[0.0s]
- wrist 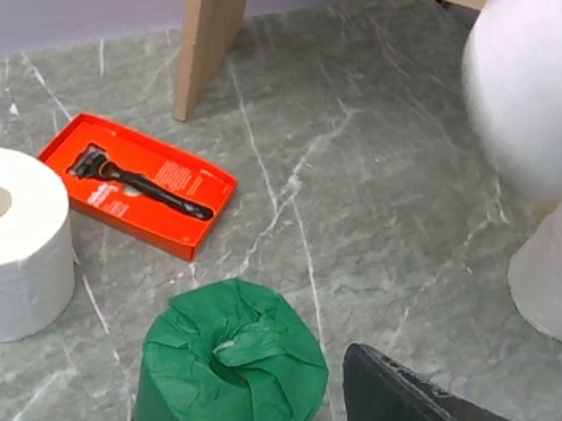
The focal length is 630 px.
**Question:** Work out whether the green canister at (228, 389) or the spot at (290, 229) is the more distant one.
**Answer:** The spot at (290, 229), I'd say.

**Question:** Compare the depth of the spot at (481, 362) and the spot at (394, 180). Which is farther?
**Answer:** The farther one is the spot at (394, 180).

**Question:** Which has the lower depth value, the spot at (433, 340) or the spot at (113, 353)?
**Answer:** The nearer one is the spot at (113, 353).

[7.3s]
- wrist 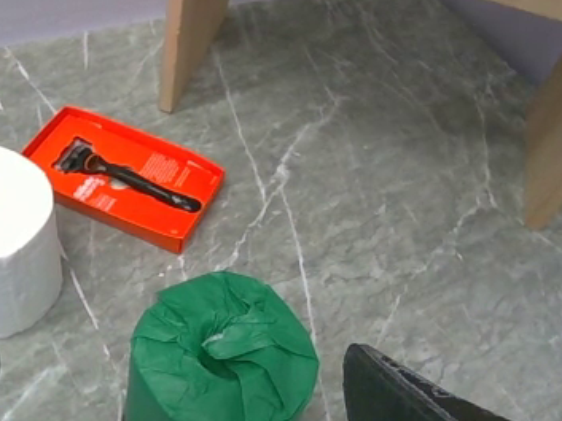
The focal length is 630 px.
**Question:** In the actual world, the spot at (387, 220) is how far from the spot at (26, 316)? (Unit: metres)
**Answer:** I'd say 0.346 metres.

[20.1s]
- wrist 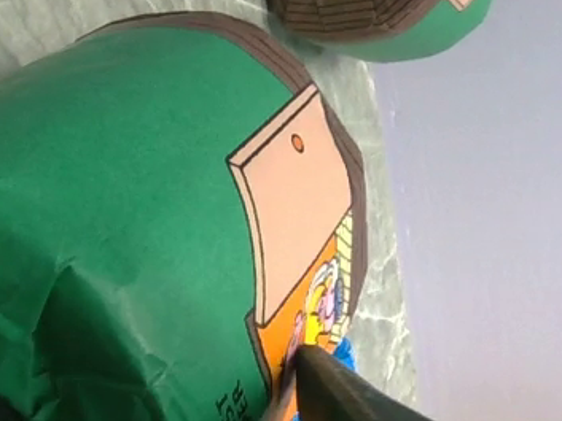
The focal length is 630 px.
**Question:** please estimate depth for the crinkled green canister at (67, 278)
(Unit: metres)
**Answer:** Estimated at 0.091 metres.

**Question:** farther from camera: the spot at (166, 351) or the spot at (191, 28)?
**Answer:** Looks like the spot at (191, 28).

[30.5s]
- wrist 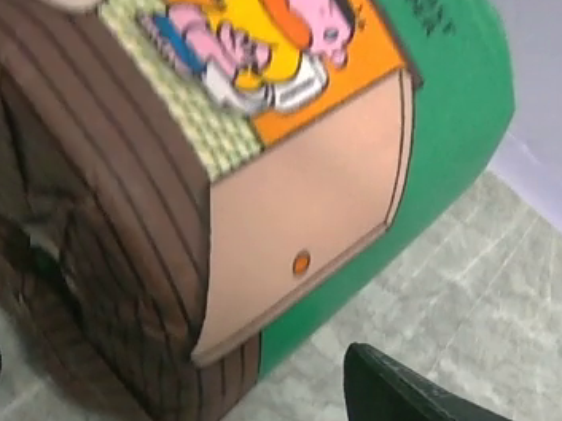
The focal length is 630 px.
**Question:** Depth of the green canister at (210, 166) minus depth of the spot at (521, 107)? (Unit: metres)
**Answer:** Around -0.192 metres, I think.

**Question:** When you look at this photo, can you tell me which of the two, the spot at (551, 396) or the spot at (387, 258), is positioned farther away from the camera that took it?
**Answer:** The spot at (551, 396) is further.

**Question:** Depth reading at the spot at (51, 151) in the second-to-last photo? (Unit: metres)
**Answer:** That's 0.101 metres.

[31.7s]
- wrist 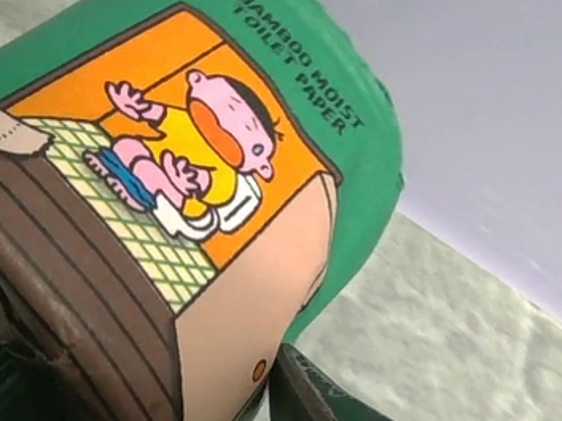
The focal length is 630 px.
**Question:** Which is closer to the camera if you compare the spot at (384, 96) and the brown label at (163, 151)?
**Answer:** The nearer one is the brown label at (163, 151).

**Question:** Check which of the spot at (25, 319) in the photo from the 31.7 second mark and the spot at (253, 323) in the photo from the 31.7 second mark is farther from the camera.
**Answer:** The spot at (253, 323) in the photo from the 31.7 second mark is more distant.

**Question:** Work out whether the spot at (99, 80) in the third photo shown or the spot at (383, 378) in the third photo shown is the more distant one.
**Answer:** The spot at (383, 378) in the third photo shown sits farther back.

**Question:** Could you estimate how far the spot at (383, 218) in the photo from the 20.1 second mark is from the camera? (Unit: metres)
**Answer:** Its depth is about 0.597 metres.

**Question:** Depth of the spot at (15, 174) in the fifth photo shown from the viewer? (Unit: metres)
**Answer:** It's roughly 0.094 metres from the lens.

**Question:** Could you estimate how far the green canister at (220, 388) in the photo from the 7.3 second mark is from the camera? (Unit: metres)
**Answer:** Its depth is about 0.343 metres.

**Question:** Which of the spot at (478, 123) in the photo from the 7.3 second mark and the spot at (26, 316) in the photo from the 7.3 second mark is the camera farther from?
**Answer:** The spot at (478, 123) in the photo from the 7.3 second mark, by depth.

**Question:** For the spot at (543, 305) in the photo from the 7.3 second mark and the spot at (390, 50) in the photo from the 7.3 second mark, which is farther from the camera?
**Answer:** The spot at (390, 50) in the photo from the 7.3 second mark, I'd say.

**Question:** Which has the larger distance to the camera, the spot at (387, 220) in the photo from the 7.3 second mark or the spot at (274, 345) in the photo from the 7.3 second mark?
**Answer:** The spot at (387, 220) in the photo from the 7.3 second mark is further.

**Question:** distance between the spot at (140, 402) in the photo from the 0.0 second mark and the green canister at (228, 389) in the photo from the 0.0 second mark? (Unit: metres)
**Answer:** It comes to 0.069 metres.

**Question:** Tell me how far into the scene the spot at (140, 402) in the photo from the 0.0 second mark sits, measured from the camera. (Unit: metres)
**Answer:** 0.379 metres.

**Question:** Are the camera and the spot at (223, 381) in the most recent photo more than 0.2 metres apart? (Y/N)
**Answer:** N.

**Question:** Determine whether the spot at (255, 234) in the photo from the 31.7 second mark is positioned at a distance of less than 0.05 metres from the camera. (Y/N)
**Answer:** N.

